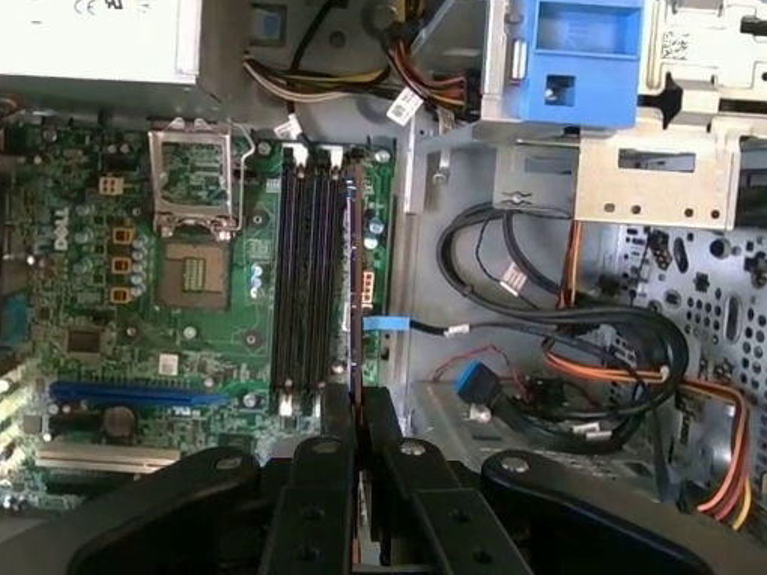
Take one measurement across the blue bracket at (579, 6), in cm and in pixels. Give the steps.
Physical size: about 4.5 cm
Opposite edges: (512, 1), (642, 11)
Apparent size = sqrt((642 - 512)^2 + (11 - 1)^2) = 130 px
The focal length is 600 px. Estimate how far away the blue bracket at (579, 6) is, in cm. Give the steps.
Depth = focal length * physical size / apparent size = 600 * 4.5 / 130 = 20.8 cm
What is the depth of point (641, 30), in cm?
20.7
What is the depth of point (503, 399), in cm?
31.6
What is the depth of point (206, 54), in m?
0.234
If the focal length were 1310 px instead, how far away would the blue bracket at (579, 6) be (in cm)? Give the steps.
Depth = focal length * physical size / apparent size = 1310 * 4.5 / 130 = 45.3 cm
